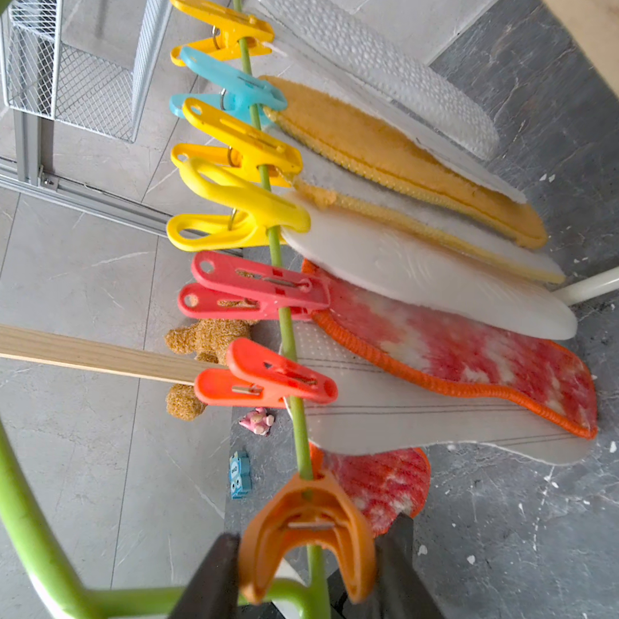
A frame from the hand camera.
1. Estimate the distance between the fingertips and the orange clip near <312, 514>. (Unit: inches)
0.3
